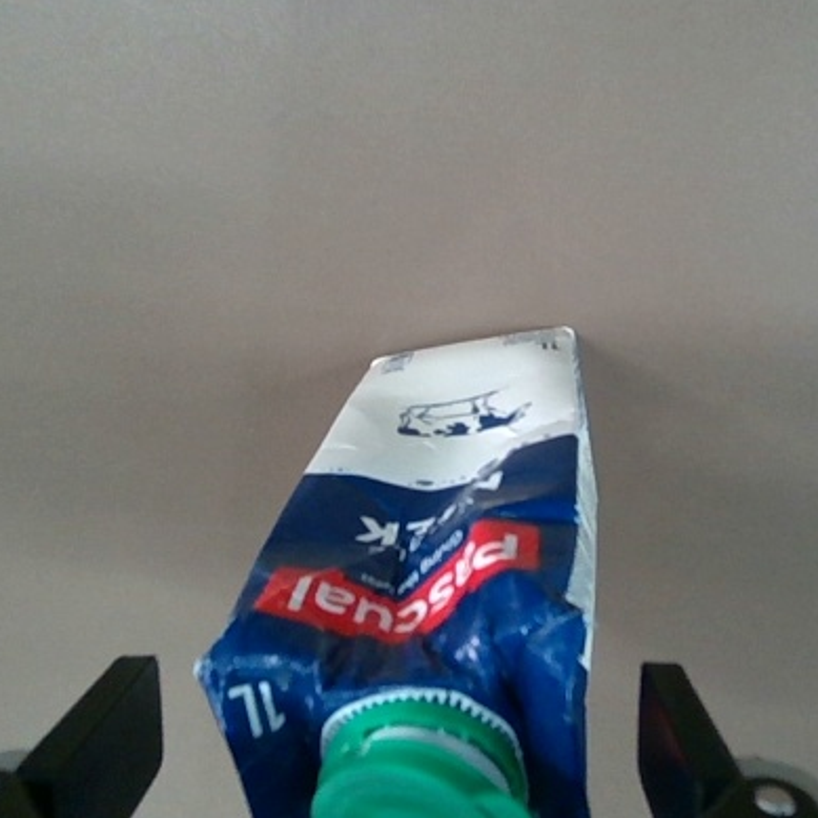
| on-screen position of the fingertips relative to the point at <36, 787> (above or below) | above |
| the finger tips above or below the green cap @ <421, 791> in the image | above |
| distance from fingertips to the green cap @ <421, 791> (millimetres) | 55 |
